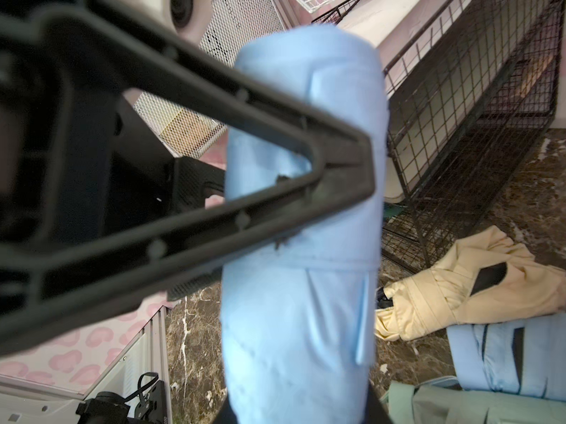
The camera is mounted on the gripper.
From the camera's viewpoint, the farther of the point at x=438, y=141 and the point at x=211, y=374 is the point at x=211, y=374.
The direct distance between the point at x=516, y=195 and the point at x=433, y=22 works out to 23.5 cm.
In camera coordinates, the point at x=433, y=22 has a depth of 22.1 cm.
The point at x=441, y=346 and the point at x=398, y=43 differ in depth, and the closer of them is the point at x=398, y=43.
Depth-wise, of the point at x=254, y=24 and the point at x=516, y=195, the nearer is the point at x=516, y=195.
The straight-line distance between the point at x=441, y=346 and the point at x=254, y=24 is 60.0 cm.
